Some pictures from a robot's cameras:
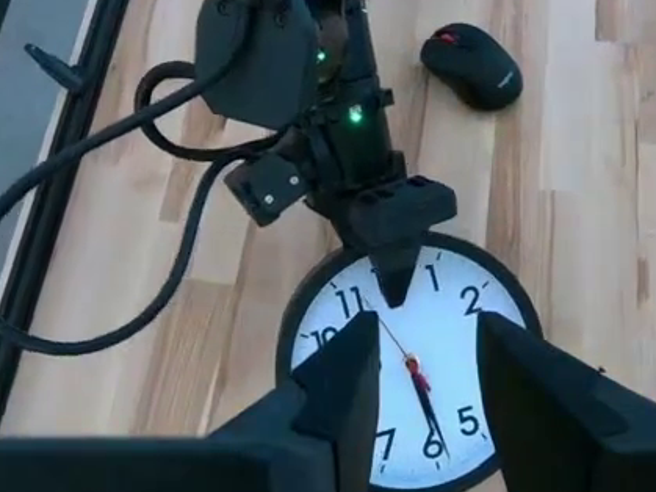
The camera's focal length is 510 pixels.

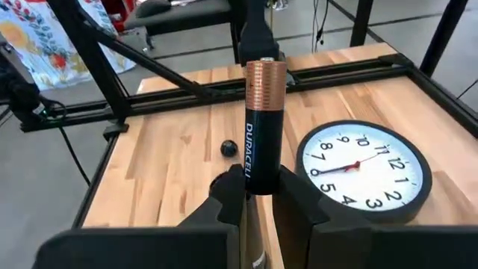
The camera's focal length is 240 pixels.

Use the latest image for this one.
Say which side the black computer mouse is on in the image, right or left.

left

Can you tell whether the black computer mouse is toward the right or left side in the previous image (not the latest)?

right

